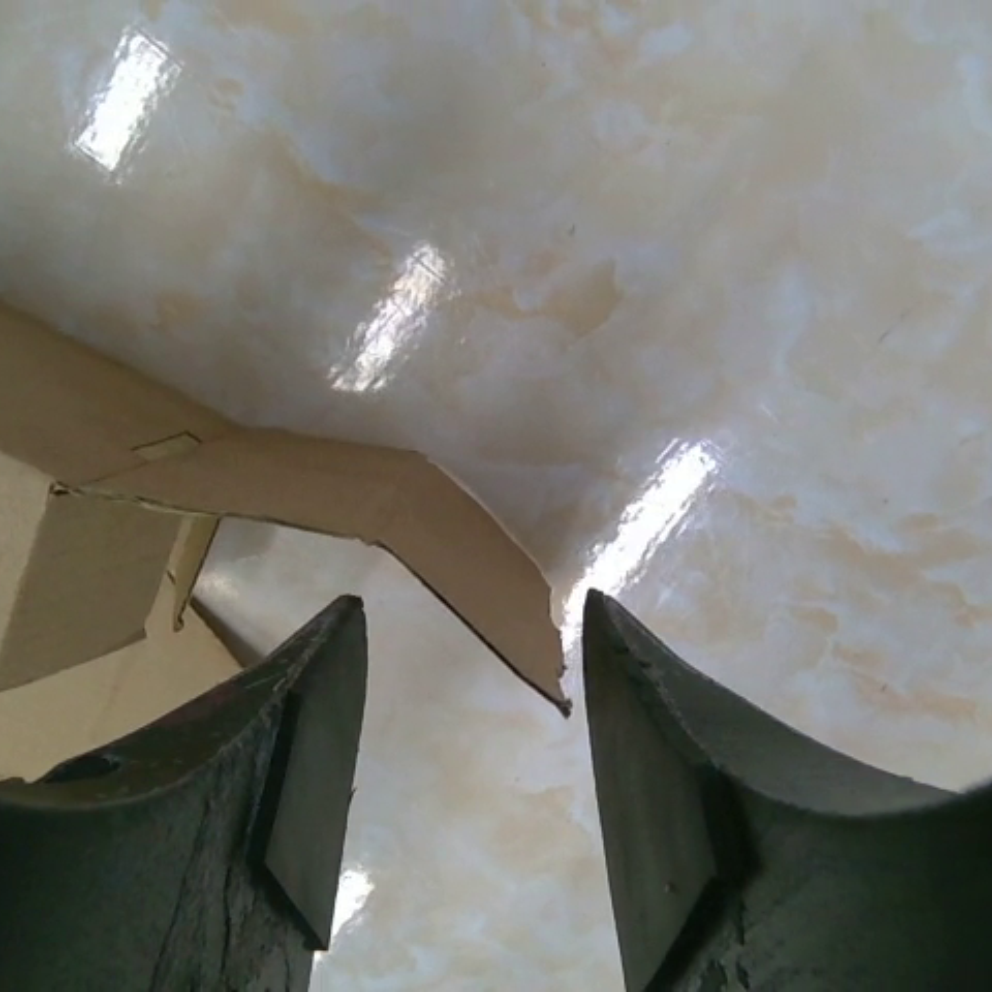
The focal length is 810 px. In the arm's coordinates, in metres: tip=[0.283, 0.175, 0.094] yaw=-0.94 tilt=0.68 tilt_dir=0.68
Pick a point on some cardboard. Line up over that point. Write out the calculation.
Cardboard: pixel (21, 480)
Where the gripper would land: (486, 549)
Error right in the picture ≈ -0.077 m
Error up in the picture ≈ 0.025 m
Picture right, in the arm's axes = (cos(yaw), sin(yaw)) = (cos(-0.94), sin(-0.94)) = (0.590, -0.808)
Picture up, in the arm's axes = (-sin(yaw), cos(yaw)) = (0.808, 0.590)
Move = error right × picture right + error up × picture up = -0.077 × (0.590, -0.808) + 0.025 × (0.808, 0.590) = (-0.025, 0.077) m
Target = tip + move = (0.283, 0.175) + (-0.025, 0.077) = (0.258, 0.252) m
Distance to move = √((-0.025)² + 0.077²) = 0.081 m
Lined up to begin with (within 0.02 m)? 0.081 ≥ 0.02, so no
